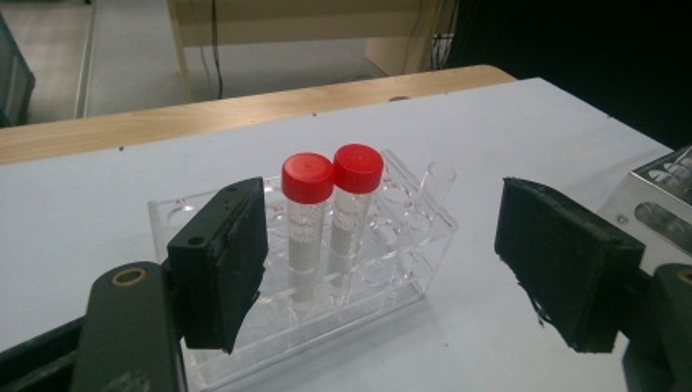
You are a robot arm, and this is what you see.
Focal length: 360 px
[request] Which one is more in the foreground, the spot at pixel (x=629, y=177) or the spot at pixel (x=464, y=347)?
[reply] the spot at pixel (x=464, y=347)
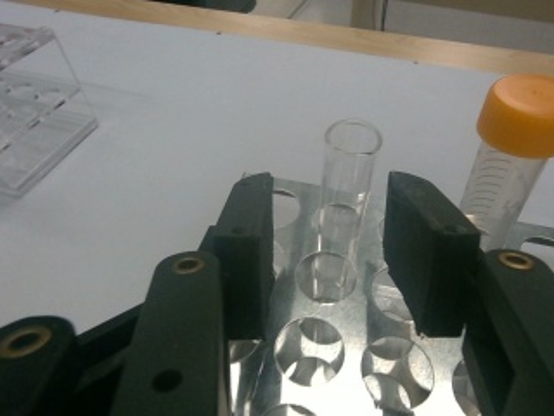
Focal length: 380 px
[request] Which one is more in the foreground, the spot at pixel (x=212, y=96) or the spot at pixel (x=279, y=23)?
[reply] the spot at pixel (x=212, y=96)
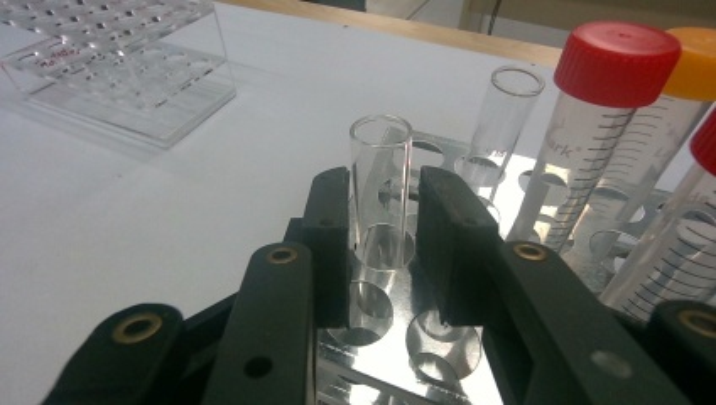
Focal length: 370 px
[request] Which one is more in the foreground, the spot at pixel (x=137, y=91) or the spot at pixel (x=688, y=64)?
[reply] the spot at pixel (x=688, y=64)
